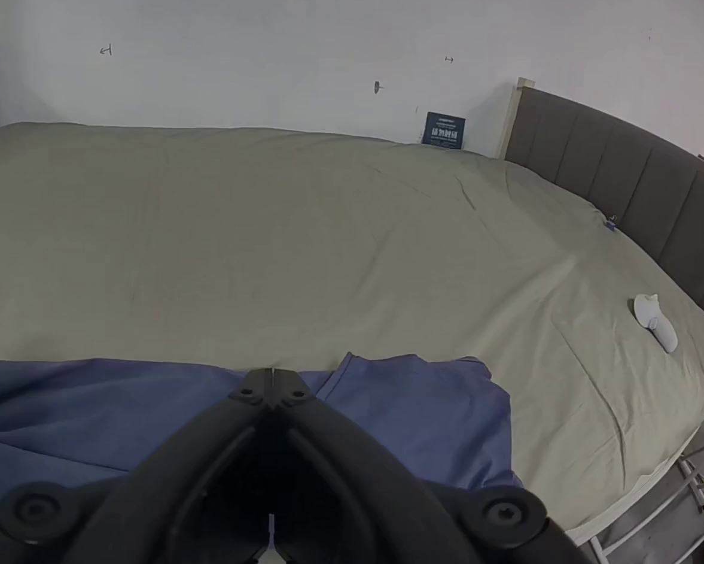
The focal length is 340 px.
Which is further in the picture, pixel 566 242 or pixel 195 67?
pixel 195 67

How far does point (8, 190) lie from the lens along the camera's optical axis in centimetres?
41.1

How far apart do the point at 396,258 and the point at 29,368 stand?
1.579 feet

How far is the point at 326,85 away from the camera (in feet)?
3.377

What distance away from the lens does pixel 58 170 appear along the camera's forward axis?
51.6 centimetres

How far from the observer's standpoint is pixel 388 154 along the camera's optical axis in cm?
95.2

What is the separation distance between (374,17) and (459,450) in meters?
1.206

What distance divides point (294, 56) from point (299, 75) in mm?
69

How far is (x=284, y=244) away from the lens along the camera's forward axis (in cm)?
47.9

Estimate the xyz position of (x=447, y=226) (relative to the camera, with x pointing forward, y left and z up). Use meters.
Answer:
(0.631, -0.184, 0.099)

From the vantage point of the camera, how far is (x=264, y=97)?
1001mm

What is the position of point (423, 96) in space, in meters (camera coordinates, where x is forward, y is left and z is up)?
(1.131, -0.292, 0.667)

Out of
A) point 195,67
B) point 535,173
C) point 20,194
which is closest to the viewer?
point 20,194

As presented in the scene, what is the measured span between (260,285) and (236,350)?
0.105 meters

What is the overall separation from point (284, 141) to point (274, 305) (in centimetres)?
68.4

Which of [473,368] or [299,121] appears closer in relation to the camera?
[473,368]

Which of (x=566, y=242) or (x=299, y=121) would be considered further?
(x=299, y=121)

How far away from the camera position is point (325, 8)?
861mm

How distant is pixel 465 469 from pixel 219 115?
116.9 centimetres

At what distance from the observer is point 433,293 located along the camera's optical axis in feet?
1.526

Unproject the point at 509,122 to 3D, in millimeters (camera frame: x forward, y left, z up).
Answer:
(1214, -677, 608)

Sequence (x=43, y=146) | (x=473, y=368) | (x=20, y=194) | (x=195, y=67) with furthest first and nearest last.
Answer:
1. (x=195, y=67)
2. (x=43, y=146)
3. (x=20, y=194)
4. (x=473, y=368)

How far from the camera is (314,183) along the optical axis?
0.678m
